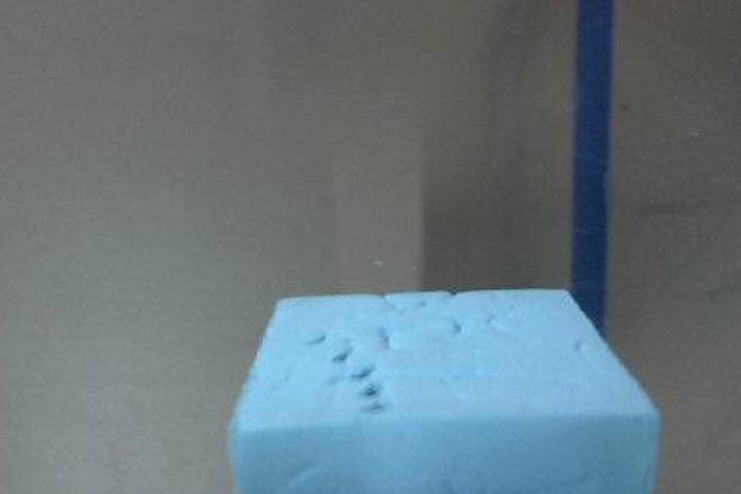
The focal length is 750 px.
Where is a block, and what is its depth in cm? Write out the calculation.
Pixel: (442, 451)
Edges: (234, 466), (654, 466)
Span in pixels = 654 - 234 = 420 px
Real span ≈ 6.0 cm
Distance from the camera = focal length · real span / span in pixels = 750 · 6.0 / 420 = 10.7 cm
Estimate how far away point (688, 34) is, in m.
0.209
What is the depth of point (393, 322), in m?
0.143
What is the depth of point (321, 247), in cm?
22.5
